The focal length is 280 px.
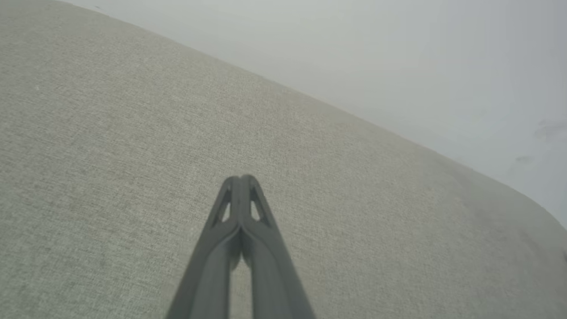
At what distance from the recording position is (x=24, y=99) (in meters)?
0.210

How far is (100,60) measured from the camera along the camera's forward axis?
0.972ft

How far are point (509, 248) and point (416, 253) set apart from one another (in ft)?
0.617

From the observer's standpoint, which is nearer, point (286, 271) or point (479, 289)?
point (286, 271)

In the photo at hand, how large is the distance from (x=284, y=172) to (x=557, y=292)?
0.382 metres

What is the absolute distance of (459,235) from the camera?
1.128 ft

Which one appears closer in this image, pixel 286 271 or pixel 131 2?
pixel 286 271

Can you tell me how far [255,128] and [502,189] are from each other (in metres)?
0.496

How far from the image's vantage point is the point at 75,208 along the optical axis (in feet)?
0.555

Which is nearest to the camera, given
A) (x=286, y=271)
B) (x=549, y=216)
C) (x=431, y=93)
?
(x=286, y=271)

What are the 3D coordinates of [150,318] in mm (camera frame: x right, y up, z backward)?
(-76, -93, -151)

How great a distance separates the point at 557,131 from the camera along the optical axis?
2.365ft

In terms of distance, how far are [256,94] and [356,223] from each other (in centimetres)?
22.1

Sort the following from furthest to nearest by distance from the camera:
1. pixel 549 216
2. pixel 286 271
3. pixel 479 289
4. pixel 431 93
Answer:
1. pixel 431 93
2. pixel 549 216
3. pixel 479 289
4. pixel 286 271

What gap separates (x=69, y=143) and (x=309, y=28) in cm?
52.5

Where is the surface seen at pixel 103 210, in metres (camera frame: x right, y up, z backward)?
(-0.123, -0.035, -0.177)

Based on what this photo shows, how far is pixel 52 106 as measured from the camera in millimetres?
218

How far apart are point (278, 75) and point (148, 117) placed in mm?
442

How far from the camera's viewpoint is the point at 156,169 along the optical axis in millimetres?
218

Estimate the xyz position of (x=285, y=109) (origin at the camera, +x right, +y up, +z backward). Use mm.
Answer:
(3, 70, -392)

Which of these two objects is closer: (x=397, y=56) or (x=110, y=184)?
(x=110, y=184)

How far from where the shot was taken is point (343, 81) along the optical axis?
0.662 metres

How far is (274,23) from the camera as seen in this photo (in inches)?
23.30
